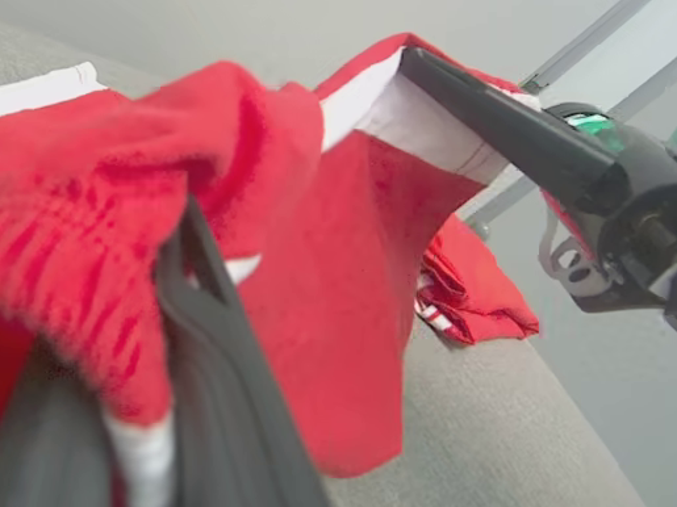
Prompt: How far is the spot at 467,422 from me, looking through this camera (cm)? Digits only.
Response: 43.2

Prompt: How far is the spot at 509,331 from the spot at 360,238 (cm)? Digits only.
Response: 33.2

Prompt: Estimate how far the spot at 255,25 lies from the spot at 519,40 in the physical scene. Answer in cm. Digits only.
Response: 55.0

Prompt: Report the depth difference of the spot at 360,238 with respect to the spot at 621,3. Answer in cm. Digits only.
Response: -99.1

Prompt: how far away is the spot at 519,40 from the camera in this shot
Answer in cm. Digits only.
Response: 117.9

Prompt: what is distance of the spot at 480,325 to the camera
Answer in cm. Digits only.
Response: 51.2

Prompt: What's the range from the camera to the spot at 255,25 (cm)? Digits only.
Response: 81.4

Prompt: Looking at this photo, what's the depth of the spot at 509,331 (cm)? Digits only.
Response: 56.3

